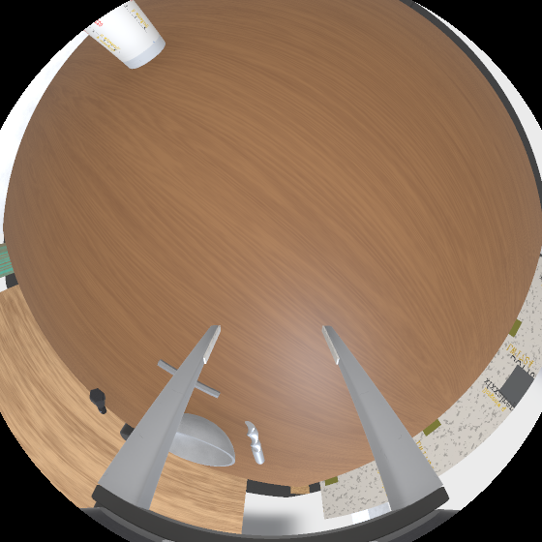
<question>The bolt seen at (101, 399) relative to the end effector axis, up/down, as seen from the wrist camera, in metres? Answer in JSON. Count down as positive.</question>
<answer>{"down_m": 0.158}</answer>
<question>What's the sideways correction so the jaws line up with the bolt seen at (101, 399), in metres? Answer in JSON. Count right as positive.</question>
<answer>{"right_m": -0.253}</answer>
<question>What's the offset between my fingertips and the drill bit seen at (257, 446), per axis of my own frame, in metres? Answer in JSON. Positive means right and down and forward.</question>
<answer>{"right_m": -0.016, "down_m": 0.176, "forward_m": -0.003}</answer>
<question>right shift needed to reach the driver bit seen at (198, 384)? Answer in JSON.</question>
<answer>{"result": false}</answer>
